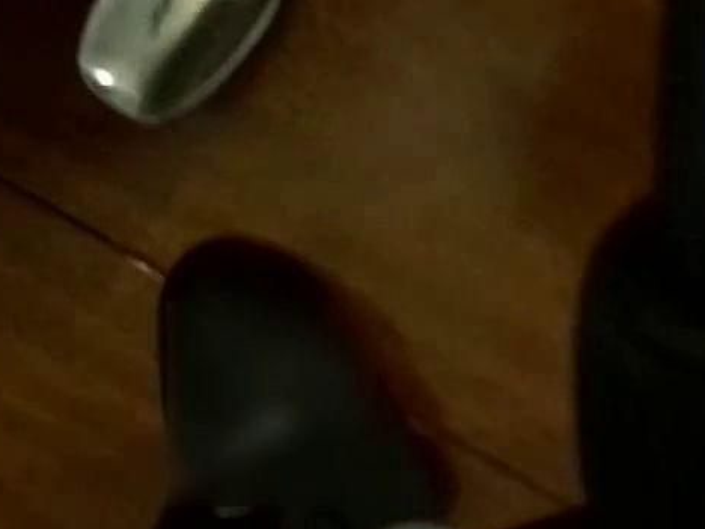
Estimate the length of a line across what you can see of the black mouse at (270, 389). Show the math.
True size ≈ 5.9 cm
Edge pixels: (161, 410), (376, 369)
Apparent size = sqrt((376 - 161)^2 + (410 - 369)^2) = 219 px
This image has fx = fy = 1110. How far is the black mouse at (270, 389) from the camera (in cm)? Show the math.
Distance from the camera = focal length * true size / apparent size = 1110 * 5.9 / 219 = 29.9 cm
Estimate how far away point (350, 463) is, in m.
0.284
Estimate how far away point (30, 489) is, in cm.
33.8
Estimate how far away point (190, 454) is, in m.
0.291
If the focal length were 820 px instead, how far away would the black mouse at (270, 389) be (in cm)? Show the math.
Distance from the camera = focal length * true size / apparent size = 820 * 5.9 / 219 = 22.1 cm
